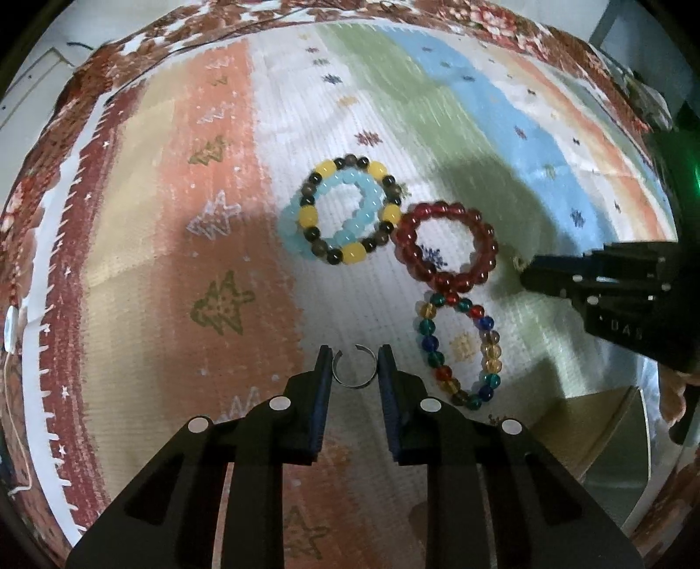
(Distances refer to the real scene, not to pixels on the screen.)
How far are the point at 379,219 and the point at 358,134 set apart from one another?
0.296 feet

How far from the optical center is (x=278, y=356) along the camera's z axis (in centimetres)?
13.7

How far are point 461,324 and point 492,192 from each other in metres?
0.121

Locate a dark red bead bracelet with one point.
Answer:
(446, 247)

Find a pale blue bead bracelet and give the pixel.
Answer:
[350, 238]

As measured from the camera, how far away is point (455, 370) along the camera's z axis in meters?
0.145

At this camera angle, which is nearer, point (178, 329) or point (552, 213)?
point (178, 329)

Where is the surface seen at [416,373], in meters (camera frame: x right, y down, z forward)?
(0.034, 0.046, 0.142)

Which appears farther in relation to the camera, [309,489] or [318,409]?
[309,489]

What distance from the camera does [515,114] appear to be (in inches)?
9.70

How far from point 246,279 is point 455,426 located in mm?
133

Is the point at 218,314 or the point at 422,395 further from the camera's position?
the point at 218,314

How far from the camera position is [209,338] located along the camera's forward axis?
0.448 feet

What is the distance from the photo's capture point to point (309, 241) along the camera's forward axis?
0.509ft

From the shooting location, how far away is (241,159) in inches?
7.11

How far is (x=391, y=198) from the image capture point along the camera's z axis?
0.588ft

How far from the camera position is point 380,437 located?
0.127 metres

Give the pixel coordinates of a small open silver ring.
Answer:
(354, 367)

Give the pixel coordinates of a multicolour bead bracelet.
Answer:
[460, 350]

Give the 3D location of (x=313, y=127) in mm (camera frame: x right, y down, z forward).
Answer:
(-35, -138, 199)

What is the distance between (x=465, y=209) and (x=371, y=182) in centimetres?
7.4
